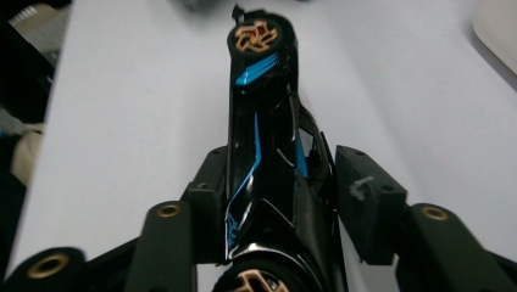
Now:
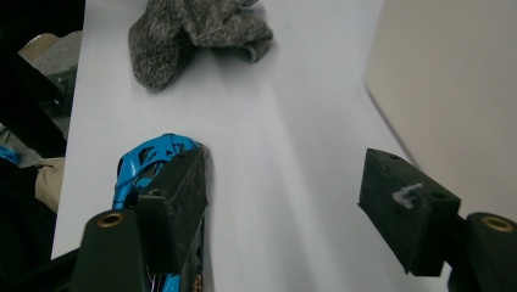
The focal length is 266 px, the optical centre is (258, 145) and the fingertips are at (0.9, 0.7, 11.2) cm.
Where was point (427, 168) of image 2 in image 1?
out of view
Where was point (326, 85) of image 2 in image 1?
[410, 32]
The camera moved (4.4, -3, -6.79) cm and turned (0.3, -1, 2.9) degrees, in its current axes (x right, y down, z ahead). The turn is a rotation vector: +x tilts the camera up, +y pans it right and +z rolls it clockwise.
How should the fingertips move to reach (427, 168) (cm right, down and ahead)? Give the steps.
Match in image 1: out of view, so can't triangulate
Depth by eye ≈ 19.7 cm
Right of the camera ≈ 12.7 cm
Down from the camera ≈ 1.7 cm
From the fingertips = (right, down, depth) - fingertips = (12.7, 1.7, 19.7) - (0.9, 0.7, 11.2) = (11.8, 1.0, 8.5) cm
Between the fingers? no
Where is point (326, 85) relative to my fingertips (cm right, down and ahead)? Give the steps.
Match in image 1: (410, 32)
Lens distortion: small
With the camera's turn undone = (410, 32) rotated by (-0.3, 1, -2.9) degrees = (410, 25)
Disparity in x = 410 - 326 = 84 px
Pixels from centre = 410 - 258 = 152 px
Depth = (focal length × move right - pixels from centre × move ahead) / disparity = (266 × 4.4 - 152 × (-6.79)) / 84 = (1170.4 - (-1032.08)) / 84 = 2202.48 / 84 = 26.2 cm
Right of the camera = (x - centre x) × depth / focal length = (326 - 258) × 26.2 / 266 = 6.7 cm
Down from the camera = (y - centre y) × depth / focal length = (85 - 145) × 26.2 / 266 = -5.9 cm
From the fingertips = (right, down, depth) - fingertips = (6.7, -5.9, 26.2) - (0.9, 0.7, 11.2) = (5.8, -6.6, 15.0) cm
Between the fingers? no
